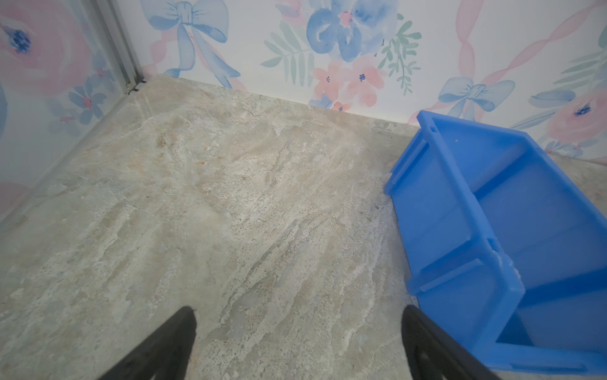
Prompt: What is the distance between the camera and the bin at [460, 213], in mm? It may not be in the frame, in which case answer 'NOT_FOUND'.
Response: approximately 190 millimetres

